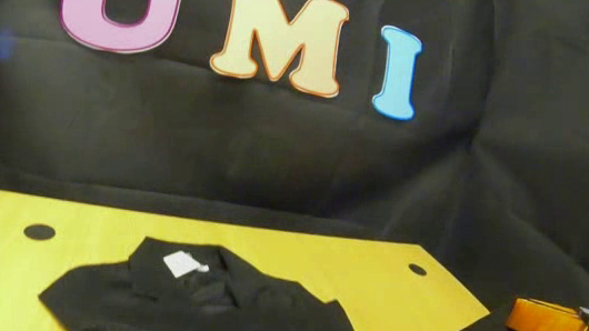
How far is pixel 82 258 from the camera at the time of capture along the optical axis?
1.300 ft

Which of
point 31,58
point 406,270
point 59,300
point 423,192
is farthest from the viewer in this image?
point 423,192

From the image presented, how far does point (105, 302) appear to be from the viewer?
12.47 inches

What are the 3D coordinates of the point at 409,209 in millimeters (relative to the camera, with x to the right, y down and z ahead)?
(368, 137, 1052)

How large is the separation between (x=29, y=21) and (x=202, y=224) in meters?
0.638

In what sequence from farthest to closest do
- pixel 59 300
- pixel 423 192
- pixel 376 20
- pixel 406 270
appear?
1. pixel 423 192
2. pixel 376 20
3. pixel 406 270
4. pixel 59 300

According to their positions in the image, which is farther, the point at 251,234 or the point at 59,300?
the point at 251,234

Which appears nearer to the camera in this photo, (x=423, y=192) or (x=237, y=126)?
(x=237, y=126)

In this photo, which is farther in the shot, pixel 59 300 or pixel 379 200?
pixel 379 200

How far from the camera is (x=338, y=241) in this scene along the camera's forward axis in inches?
31.88

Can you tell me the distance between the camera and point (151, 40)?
0.683m

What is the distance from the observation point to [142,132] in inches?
28.52

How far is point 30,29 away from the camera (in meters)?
0.561

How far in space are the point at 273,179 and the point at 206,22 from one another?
1.495 feet

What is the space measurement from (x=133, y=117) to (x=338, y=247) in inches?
22.04

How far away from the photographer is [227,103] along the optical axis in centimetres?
79.0

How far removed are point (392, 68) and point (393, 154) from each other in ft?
0.897

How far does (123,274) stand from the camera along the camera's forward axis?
37.6 centimetres

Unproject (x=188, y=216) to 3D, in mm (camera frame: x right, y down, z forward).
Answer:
(-257, 141, 825)

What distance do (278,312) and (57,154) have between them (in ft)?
2.030

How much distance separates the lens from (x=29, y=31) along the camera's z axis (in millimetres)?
561

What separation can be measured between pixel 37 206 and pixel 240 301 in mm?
398

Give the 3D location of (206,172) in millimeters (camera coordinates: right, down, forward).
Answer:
(-208, 19, 814)
